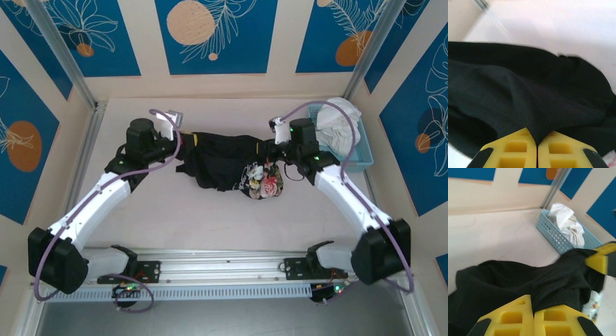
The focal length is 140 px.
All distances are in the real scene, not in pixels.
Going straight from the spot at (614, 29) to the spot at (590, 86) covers eighteen centimetres.
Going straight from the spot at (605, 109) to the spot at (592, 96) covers three centimetres.
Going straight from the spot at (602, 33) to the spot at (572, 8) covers fifteen centimetres.
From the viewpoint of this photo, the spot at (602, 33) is thirty-five centimetres away.
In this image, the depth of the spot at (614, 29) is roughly thirty-four centimetres.
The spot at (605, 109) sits twenty-three centimetres from the camera.
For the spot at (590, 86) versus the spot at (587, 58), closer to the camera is the spot at (590, 86).
